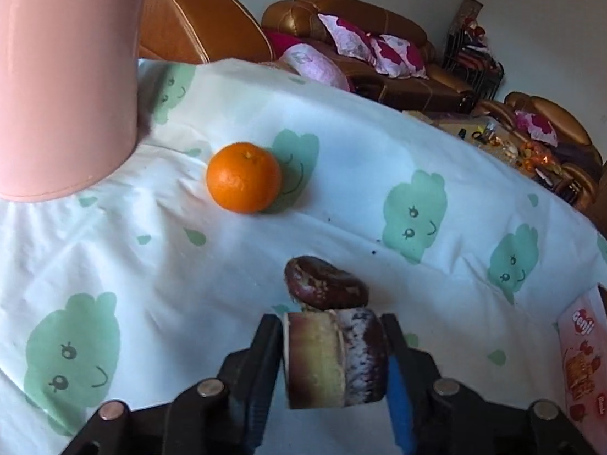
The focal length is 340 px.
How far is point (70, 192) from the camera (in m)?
0.166
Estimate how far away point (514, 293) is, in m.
0.236
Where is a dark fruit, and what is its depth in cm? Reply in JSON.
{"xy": [325, 284], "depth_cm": 14.7}
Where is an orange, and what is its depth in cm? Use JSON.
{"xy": [243, 177], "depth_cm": 18.8}
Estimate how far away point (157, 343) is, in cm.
12.4
